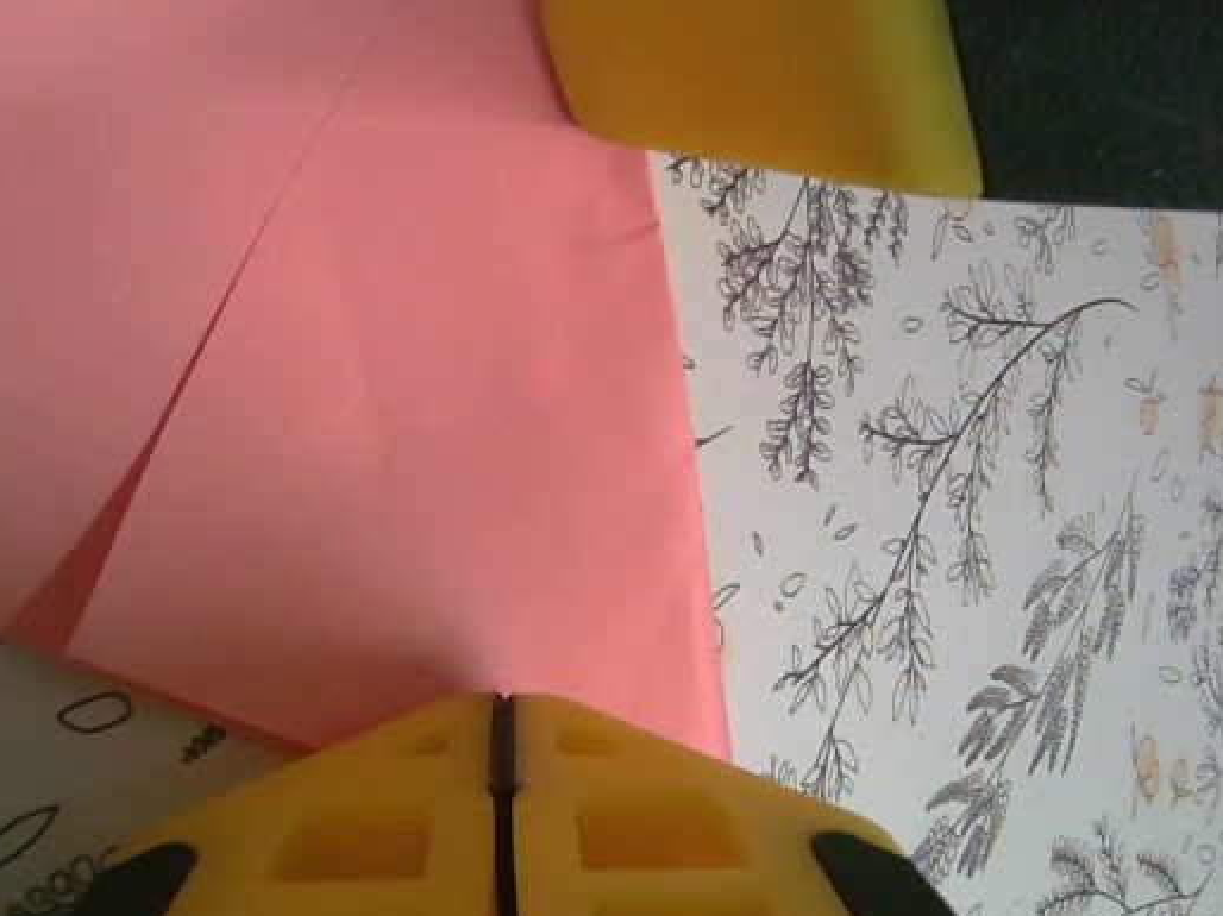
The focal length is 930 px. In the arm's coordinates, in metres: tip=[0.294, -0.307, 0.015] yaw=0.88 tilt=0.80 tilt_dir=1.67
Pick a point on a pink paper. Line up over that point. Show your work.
Pink paper: pixel (417, 491)
Going straight down, the gripper lands at: (480, 730)
Gap right in the image ≈ -0.008 m
Gap up in the image ≈ 0.025 m
Image right, in the arm's axes = (cos(yaw), sin(yaw)) = (cos(0.88), sin(0.88)) = (0.637, 0.771)
Image up, in the arm's axes = (-sin(yaw), cos(yaw)) = (-0.771, 0.637)
Move = gap right × image right + gap up × image up = -0.008 × (0.637, 0.771) + 0.025 × (-0.771, 0.637) = (-0.024, 0.010) m
New position = tip + move = (0.294, -0.307) + (-0.024, 0.010) = (0.270, -0.297) m
Length of the move = √((-0.024)² + 0.010²) = 0.026 m
Already lined up (within 0.02 m)? 0.026 ≥ 0.02, so no
